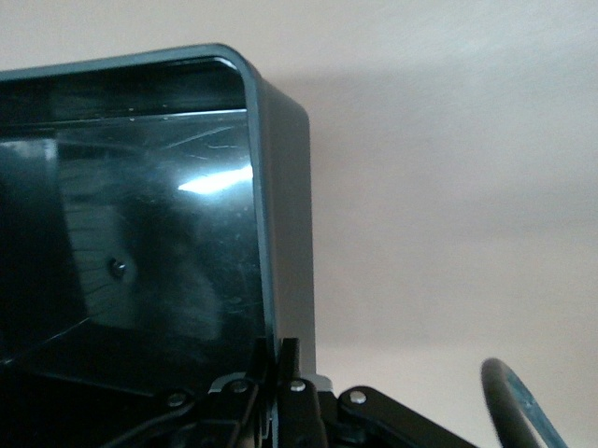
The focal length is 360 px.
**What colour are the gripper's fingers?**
The gripper's fingers are black.

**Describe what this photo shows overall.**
An open container with rounded corners and a shiny interior fills the left side, with a bright light reflection inside it. Black gripper fingers with metal screws reach up from the bottom edge to its rim, and part of a curved, tube-like object shows at the lower right. The background is a plain, pale surface with a soft shadow.

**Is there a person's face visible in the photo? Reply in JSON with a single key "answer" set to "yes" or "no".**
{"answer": "no"}

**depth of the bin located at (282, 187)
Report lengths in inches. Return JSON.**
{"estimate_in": 5.5}

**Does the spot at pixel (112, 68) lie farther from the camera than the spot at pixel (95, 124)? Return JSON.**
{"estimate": false}

